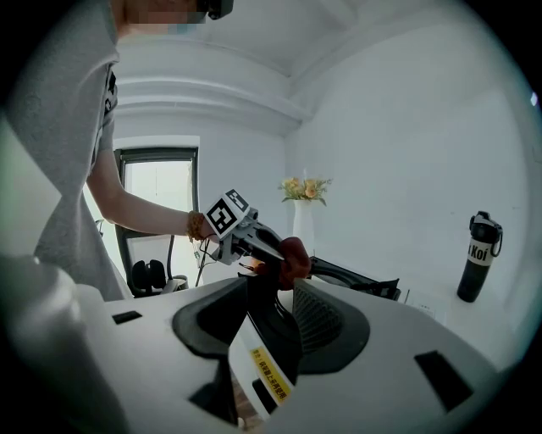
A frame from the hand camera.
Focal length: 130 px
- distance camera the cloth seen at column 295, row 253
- I'd say 9.4 in.
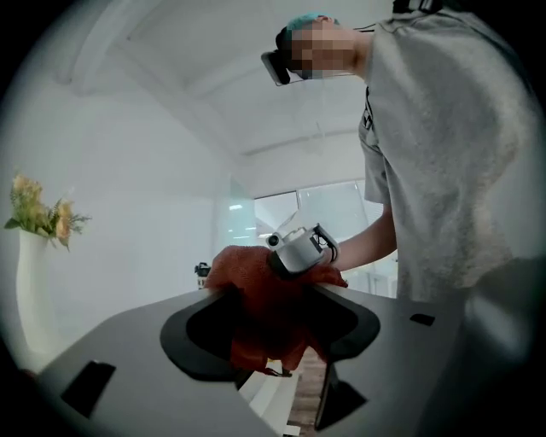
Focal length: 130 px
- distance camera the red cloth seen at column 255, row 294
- I'd say 3.1 in.
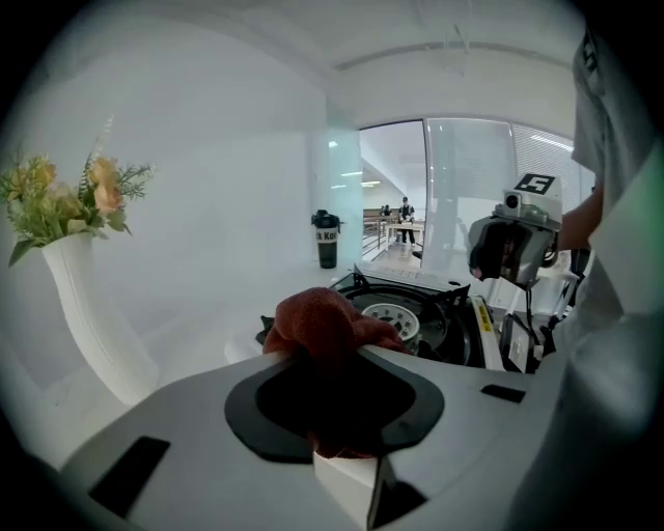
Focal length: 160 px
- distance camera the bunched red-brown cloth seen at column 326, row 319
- I'd say 3.7 in.
